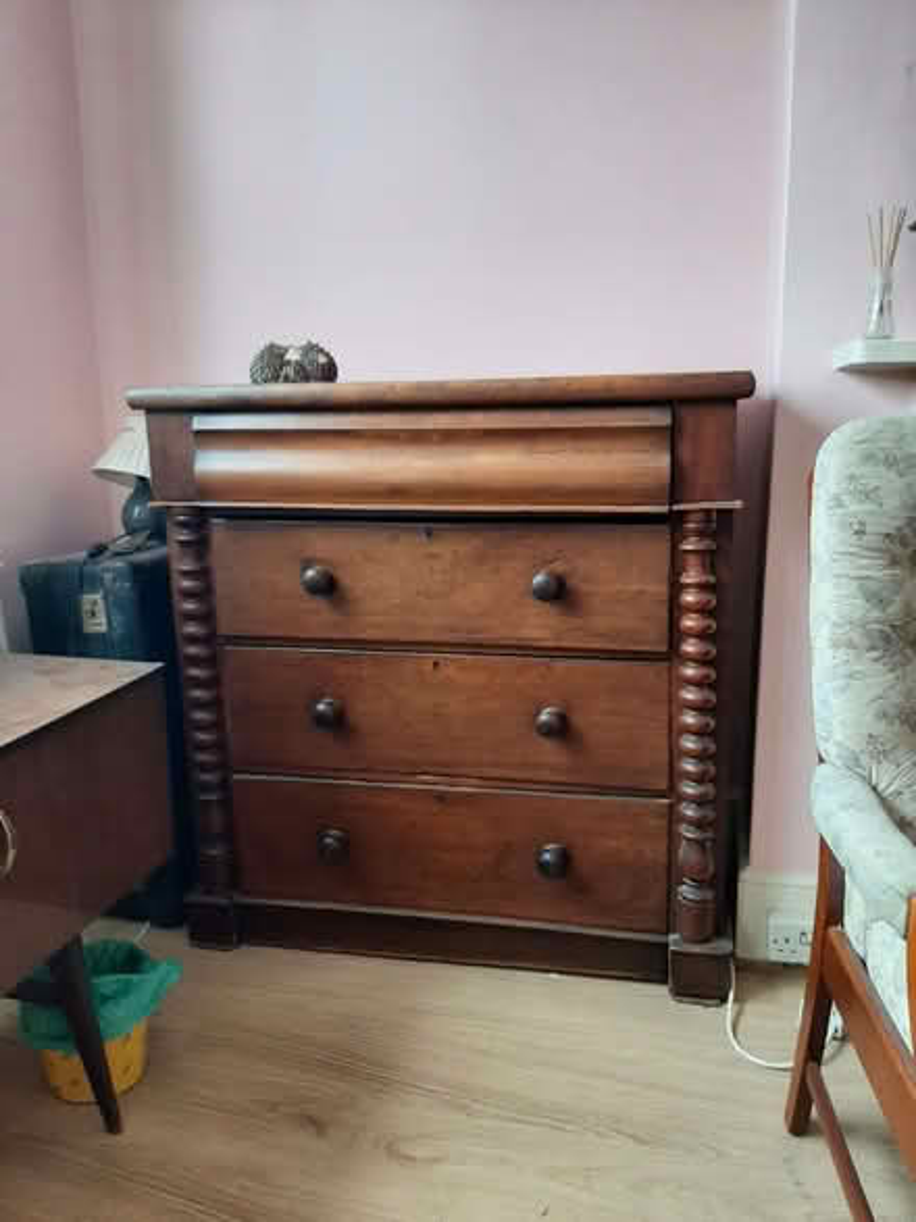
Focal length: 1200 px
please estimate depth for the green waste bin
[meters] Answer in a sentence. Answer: From the lens, the green waste bin is about 1.92 m away.
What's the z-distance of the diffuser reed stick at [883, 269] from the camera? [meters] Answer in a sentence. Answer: By my estimate, the diffuser reed stick at [883, 269] is 1.98 m from the camera.
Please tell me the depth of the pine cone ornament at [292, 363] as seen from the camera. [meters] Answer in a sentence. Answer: From the lens, the pine cone ornament at [292, 363] is about 2.18 m away.
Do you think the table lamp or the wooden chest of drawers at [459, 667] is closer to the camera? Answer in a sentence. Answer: In this photo, of the table lamp and the wooden chest of drawers at [459, 667], the one closer to the camera is the wooden chest of drawers.
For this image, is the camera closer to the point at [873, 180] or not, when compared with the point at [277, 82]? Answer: Yep
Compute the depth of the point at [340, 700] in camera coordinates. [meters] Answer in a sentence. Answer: The range from the camera to the point at [340, 700] is 2.19 m.
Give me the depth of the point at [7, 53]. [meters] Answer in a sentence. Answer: Along the camera's viewing axis, the point at [7, 53] is 2.39 m out.
